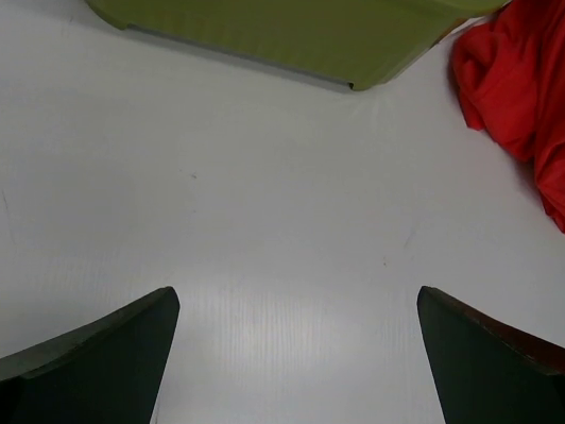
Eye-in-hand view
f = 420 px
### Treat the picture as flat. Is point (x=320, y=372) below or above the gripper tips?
below

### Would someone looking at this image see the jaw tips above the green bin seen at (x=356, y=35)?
no

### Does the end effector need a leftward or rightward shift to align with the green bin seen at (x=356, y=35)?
right

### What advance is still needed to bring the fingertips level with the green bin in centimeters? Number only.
28.8

